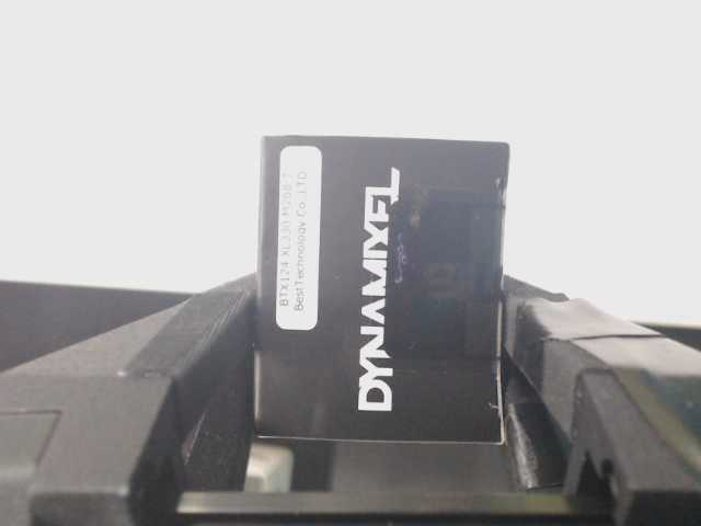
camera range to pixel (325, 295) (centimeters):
14.3
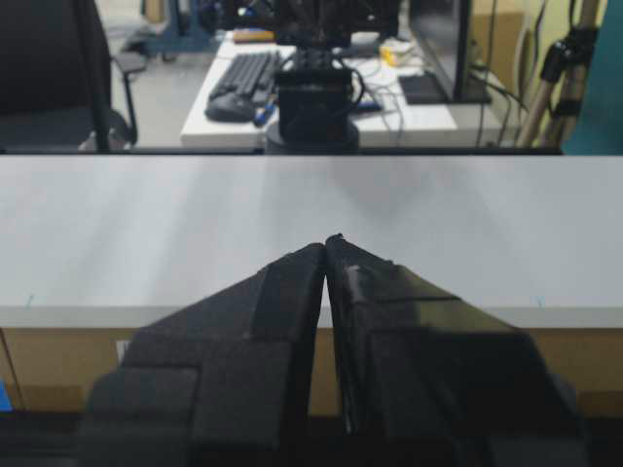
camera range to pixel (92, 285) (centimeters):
40.8
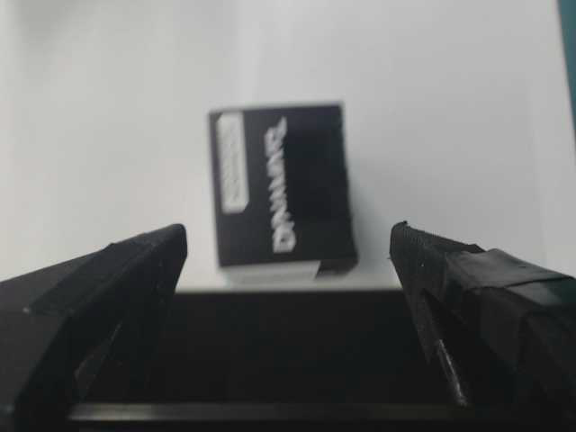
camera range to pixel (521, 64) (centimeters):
26.9
